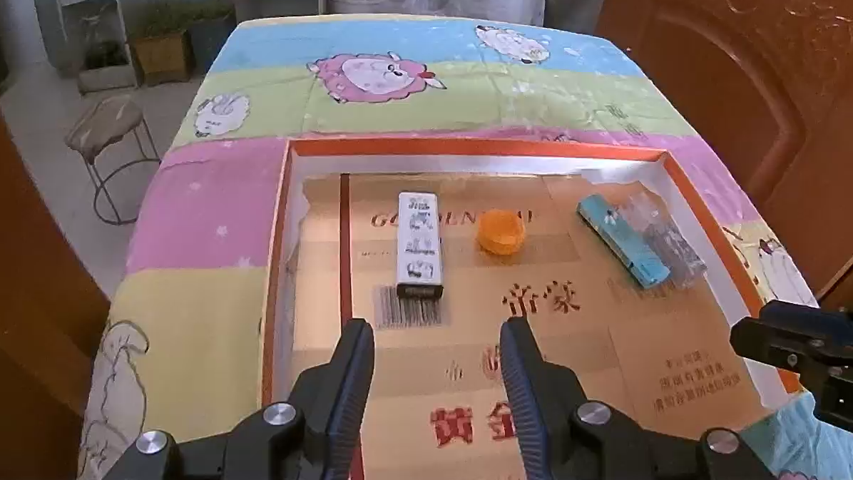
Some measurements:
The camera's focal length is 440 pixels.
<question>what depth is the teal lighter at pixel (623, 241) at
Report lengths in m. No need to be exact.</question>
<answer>The teal lighter at pixel (623, 241) sits 0.28 m from the camera.</answer>
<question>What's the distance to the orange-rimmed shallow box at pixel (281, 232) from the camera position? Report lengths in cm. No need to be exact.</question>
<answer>Along the camera's viewing axis, the orange-rimmed shallow box at pixel (281, 232) is 24 cm out.</answer>
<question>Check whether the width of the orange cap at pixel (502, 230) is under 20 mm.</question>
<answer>No.</answer>
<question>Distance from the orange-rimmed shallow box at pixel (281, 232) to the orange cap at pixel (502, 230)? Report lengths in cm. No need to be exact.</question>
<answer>From the orange cap at pixel (502, 230) to the orange-rimmed shallow box at pixel (281, 232) it is 13 cm.</answer>
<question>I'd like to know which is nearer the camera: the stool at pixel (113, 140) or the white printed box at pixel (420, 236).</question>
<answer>Checking the stool at pixel (113, 140) against the white printed box at pixel (420, 236), the one with less depth is the white printed box.</answer>
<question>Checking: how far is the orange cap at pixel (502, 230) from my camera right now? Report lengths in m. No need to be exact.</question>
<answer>Seen from the camera, the orange cap at pixel (502, 230) lies at a depth of 0.27 m.</answer>
